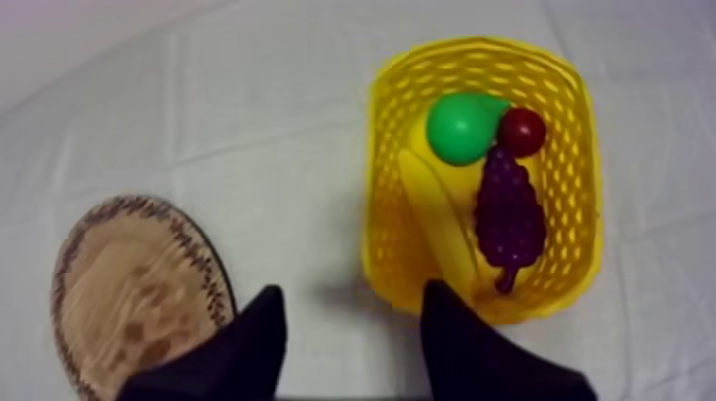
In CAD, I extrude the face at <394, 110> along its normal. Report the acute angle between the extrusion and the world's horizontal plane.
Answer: 12 deg
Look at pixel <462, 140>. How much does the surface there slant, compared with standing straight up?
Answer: 62 deg
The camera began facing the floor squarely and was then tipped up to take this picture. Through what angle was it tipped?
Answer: 13 deg
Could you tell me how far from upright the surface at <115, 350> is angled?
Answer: 88 deg
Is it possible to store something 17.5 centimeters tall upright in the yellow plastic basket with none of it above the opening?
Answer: no
